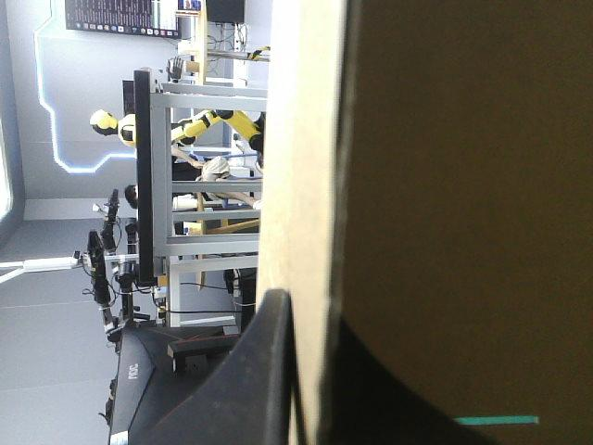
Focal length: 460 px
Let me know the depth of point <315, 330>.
9.1 cm from the camera.

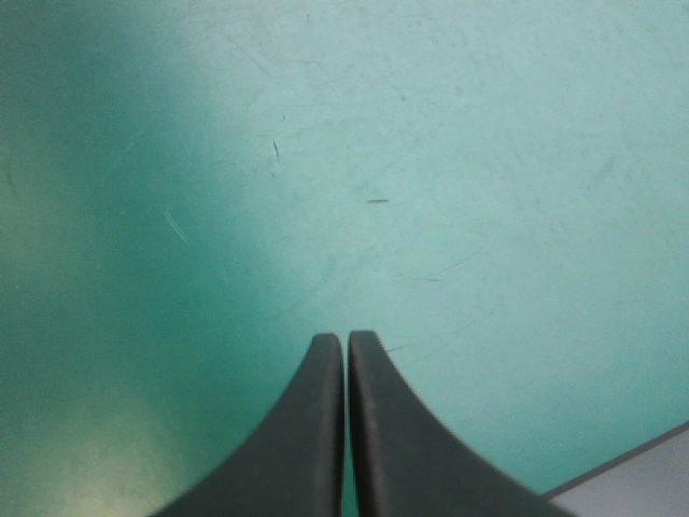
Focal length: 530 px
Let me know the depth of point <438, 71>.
22.1 cm from the camera.

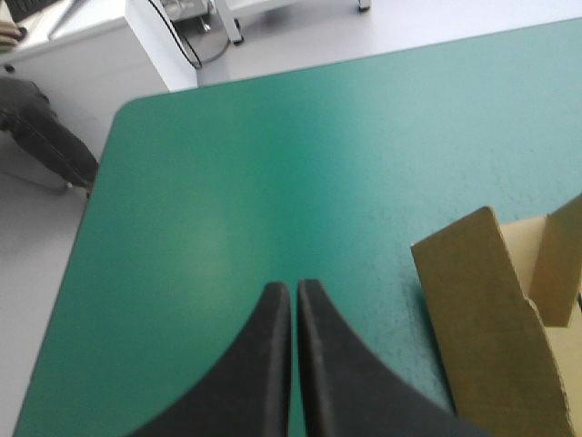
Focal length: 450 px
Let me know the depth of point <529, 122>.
40.8 cm from the camera.

